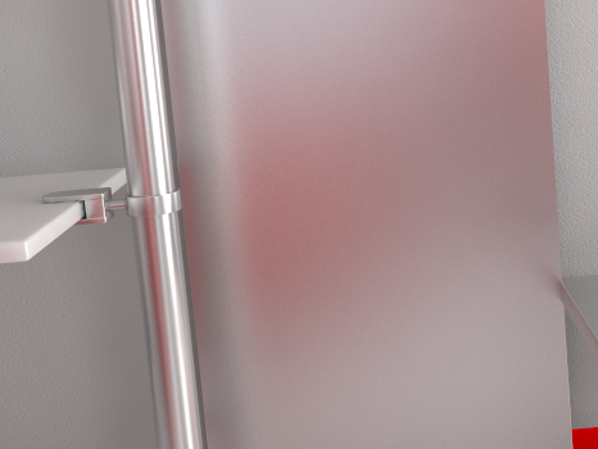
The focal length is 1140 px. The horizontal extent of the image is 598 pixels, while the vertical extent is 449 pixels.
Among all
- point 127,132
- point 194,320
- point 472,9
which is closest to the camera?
point 127,132

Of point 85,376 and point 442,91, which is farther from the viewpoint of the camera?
point 85,376

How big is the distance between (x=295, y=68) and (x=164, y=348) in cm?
49

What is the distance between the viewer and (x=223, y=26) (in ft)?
5.84

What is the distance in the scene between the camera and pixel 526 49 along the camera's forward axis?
1757 millimetres

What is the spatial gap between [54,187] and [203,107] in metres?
0.26

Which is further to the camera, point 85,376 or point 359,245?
point 85,376

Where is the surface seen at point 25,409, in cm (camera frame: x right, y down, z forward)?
(-46, 31, 201)

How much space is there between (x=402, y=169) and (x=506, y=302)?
0.91 ft

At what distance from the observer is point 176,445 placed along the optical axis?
163 cm

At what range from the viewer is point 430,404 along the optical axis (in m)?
1.89

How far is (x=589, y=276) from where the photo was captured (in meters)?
1.84

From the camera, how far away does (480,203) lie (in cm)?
181

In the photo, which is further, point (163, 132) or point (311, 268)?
point (311, 268)

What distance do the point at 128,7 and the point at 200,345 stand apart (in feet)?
2.02

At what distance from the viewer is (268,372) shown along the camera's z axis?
1893mm

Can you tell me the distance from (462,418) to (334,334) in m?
0.26

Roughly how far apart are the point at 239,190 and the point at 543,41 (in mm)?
538

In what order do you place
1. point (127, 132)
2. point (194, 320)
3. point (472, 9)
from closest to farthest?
point (127, 132) → point (472, 9) → point (194, 320)

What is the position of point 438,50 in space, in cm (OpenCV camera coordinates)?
(22, -27, 177)

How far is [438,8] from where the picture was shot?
175 centimetres

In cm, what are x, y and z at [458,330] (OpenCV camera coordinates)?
(26, 17, 186)

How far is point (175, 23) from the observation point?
1785mm
